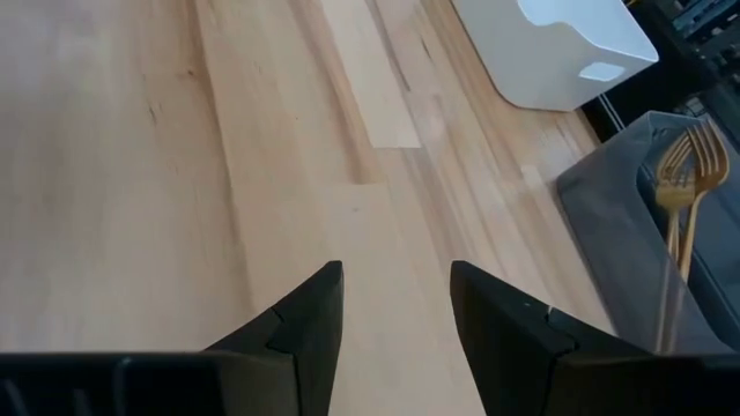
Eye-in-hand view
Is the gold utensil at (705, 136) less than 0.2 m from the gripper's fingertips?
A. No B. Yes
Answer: A
